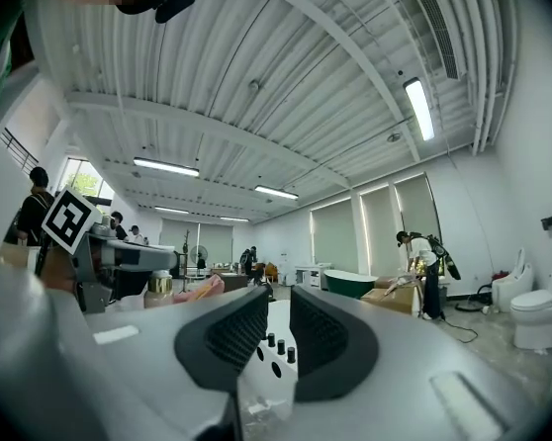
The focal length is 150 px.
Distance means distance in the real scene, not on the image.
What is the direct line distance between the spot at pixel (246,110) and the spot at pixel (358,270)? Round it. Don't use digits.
Three hundred ninety centimetres
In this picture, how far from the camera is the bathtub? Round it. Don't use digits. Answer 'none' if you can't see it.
Two hundred seventy-nine centimetres
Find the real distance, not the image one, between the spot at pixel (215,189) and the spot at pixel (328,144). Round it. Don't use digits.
Two hundred eighty centimetres
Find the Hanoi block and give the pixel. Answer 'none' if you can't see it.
none
